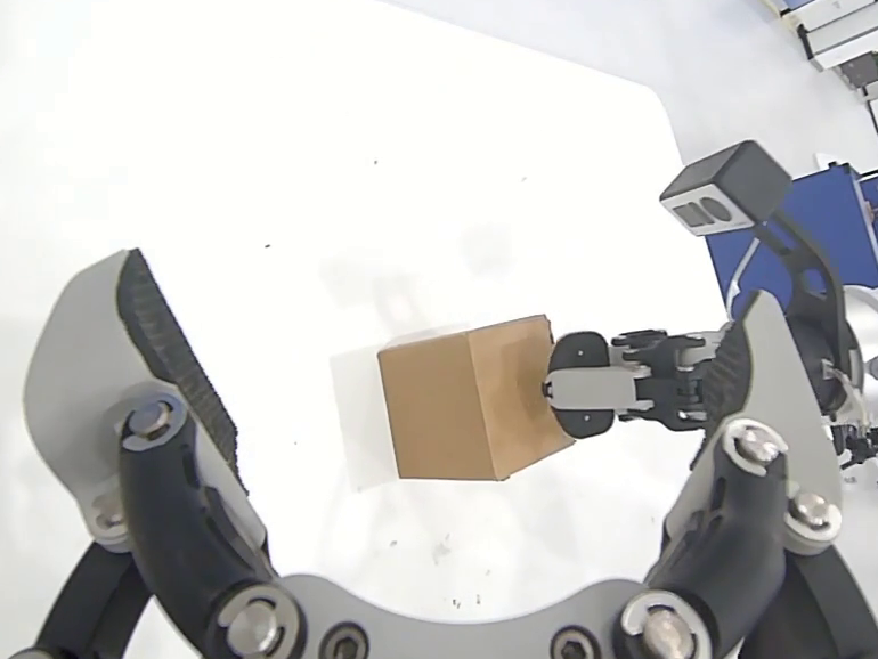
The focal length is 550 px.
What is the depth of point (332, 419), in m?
0.31
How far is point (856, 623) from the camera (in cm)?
6.9
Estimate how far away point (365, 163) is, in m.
0.38
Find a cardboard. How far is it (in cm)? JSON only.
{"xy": [466, 401], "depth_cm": 29.9}
